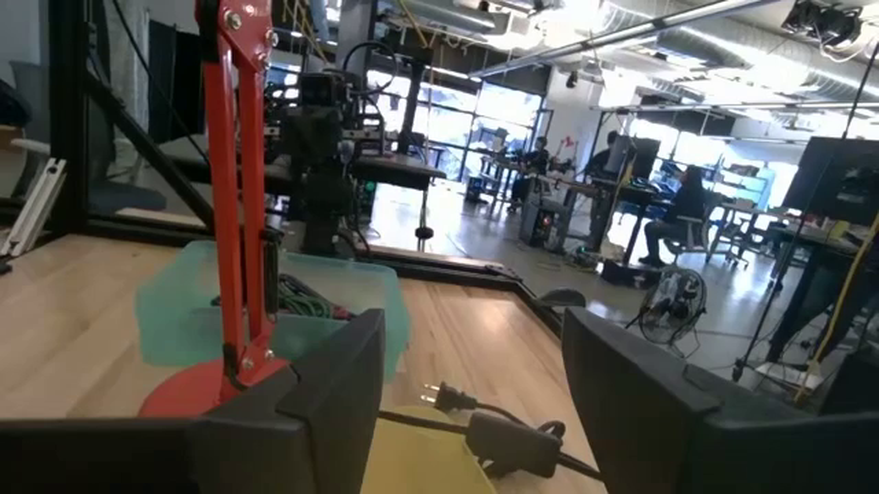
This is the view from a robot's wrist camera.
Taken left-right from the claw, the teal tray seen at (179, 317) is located 23.5 cm to the left.
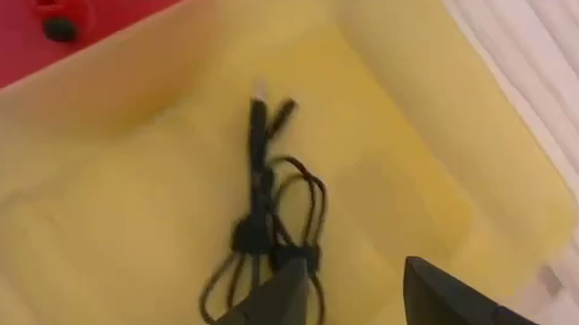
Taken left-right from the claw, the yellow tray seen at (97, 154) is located 12.8 cm to the left.
